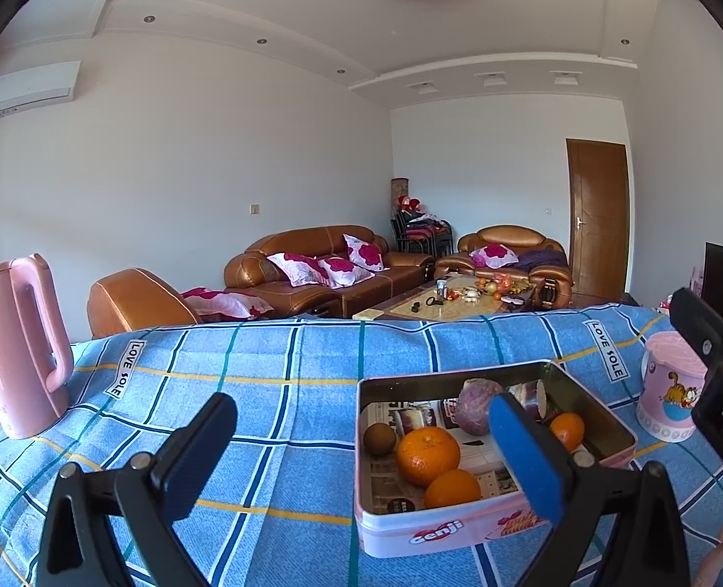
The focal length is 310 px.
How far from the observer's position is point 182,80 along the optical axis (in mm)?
1769

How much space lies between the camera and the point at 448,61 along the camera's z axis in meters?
2.715

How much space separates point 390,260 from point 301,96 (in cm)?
220.0

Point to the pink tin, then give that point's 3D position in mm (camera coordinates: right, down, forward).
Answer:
[475, 530], at (66, 136, 126)

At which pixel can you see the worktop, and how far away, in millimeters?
(282, 406), 287 millimeters

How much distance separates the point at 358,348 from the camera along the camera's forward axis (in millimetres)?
331

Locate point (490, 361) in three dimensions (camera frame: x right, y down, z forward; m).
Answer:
(0.143, 0.074, 0.310)

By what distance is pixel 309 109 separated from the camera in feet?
9.827

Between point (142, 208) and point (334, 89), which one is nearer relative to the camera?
point (142, 208)

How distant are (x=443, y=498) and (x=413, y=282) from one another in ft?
9.883

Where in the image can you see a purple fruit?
[475,406]

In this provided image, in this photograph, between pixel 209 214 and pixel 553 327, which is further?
pixel 209 214

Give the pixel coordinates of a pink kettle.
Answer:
(19, 347)

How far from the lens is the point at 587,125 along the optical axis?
2769 millimetres

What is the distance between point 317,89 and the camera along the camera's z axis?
3.035 metres

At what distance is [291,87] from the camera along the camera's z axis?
2728 mm

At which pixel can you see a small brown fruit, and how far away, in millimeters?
(379, 438), 222 millimeters

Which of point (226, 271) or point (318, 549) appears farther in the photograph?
point (226, 271)

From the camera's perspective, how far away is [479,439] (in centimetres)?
23.0

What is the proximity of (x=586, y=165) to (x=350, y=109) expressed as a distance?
326.2 centimetres

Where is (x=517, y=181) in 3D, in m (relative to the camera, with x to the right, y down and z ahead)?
(2.113, -1.548, 3.541)

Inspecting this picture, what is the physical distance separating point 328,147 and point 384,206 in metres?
1.300
